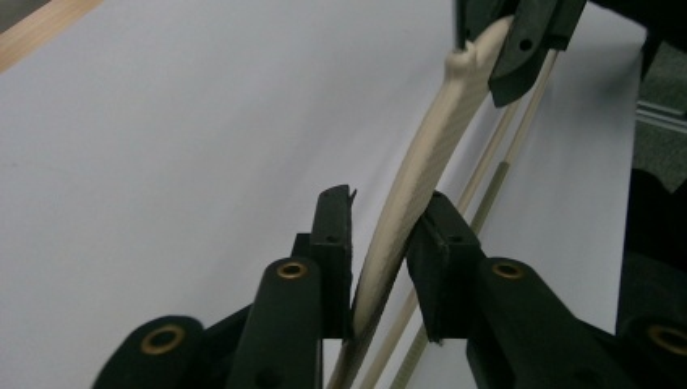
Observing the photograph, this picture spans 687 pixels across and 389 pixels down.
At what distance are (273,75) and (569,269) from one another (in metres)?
0.254

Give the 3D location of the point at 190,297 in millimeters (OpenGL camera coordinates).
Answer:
(-89, -60, -204)

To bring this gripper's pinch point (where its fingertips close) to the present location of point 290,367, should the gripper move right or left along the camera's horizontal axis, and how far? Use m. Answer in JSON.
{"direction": "left", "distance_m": 0.017}

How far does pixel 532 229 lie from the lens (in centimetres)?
21.5

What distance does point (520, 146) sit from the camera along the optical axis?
0.245m

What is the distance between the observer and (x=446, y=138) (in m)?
0.081

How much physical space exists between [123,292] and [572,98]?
33.7 centimetres

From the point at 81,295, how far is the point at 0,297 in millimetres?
49

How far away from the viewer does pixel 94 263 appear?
21.8 centimetres

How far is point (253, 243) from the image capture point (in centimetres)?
21.9

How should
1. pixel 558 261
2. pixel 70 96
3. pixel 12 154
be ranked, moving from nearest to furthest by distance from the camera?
pixel 558 261 → pixel 12 154 → pixel 70 96

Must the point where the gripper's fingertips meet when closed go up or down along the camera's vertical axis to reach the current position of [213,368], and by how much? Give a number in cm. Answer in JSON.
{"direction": "down", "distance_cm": 2.4}

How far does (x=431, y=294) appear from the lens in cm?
8.2

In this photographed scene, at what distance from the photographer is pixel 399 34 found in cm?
31.1

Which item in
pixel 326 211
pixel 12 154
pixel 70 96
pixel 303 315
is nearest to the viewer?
pixel 303 315

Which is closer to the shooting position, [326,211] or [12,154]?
[326,211]

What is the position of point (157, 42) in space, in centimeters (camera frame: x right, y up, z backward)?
(-17.1, 14.0, -32.2)

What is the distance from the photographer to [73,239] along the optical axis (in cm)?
22.7

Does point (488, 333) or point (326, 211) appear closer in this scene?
point (488, 333)

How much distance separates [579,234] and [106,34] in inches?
16.76

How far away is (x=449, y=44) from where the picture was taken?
0.302 metres

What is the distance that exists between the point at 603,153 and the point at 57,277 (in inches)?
14.33

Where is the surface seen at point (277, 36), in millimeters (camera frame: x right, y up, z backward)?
(-60, 143, -318)

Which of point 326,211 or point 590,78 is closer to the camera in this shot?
point 326,211

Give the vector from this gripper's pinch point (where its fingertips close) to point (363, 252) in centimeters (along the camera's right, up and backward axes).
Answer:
(0.2, -2.7, -10.0)

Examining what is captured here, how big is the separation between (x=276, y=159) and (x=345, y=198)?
151 mm

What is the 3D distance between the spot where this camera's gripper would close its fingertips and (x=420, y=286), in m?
0.031
